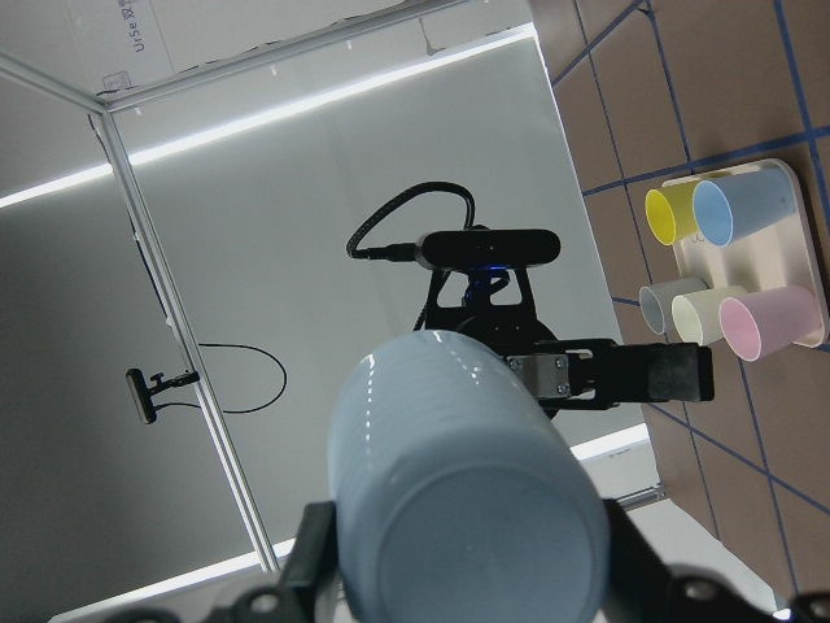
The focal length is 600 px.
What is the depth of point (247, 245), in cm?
235.8
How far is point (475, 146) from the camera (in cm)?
233.9
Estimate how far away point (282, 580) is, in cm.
11.6
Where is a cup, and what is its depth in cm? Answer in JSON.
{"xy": [761, 321], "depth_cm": 64.3}
